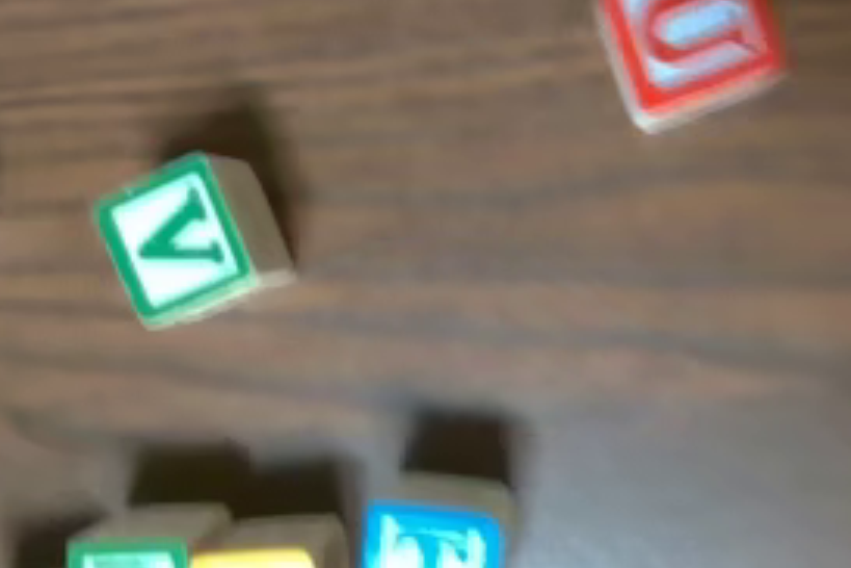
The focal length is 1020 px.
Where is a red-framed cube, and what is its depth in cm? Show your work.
Position in the image: (681, 4)
Endpoints: (608, 56), (767, 0)
Span in pixels = sqrt((767 - 608)**2 + (56 - 0)**2) = 169 px
Physical span ~ 3.3 cm
Distance from the camera = focal length * physical span / span in pixels = 1020 * 3.3 / 169 = 19.9 cm
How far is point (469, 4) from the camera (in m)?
0.24
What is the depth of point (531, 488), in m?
0.25
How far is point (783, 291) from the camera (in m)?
0.24
